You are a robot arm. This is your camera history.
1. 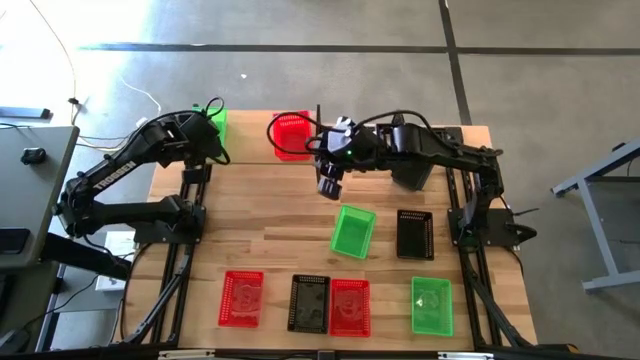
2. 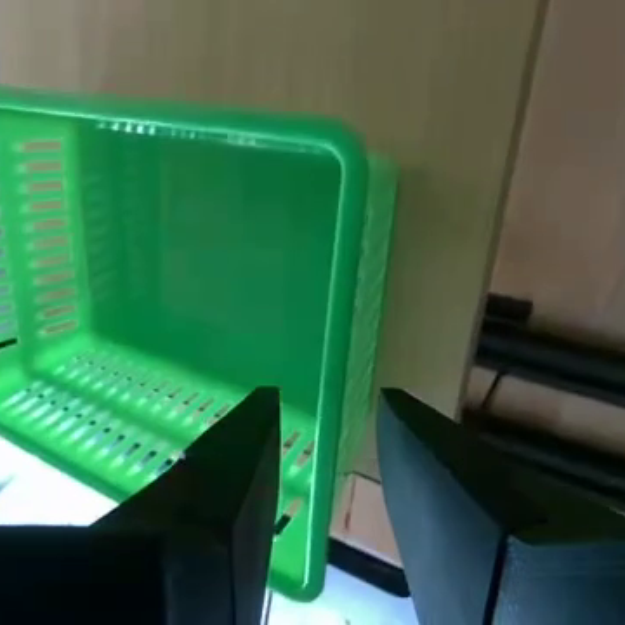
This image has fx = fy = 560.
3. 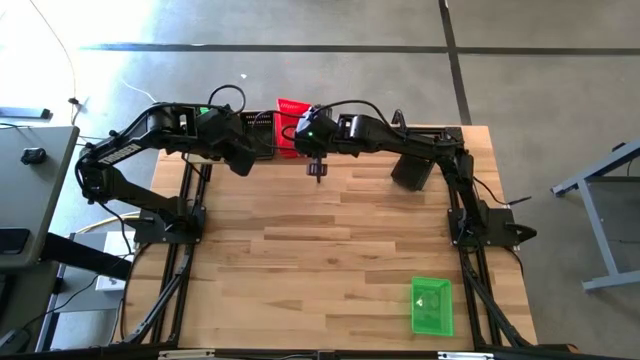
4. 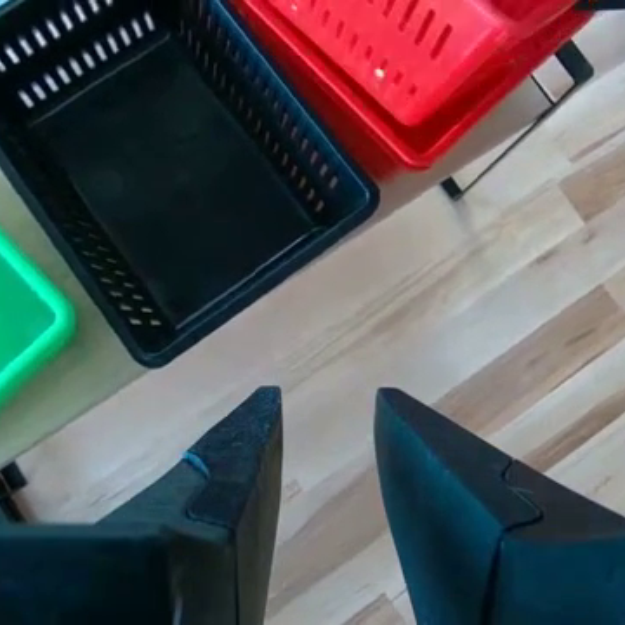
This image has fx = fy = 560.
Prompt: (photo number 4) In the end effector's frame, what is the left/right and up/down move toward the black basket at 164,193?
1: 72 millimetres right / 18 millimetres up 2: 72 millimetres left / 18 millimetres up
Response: 2

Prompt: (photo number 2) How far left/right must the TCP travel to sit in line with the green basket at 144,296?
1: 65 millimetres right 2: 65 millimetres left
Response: 2

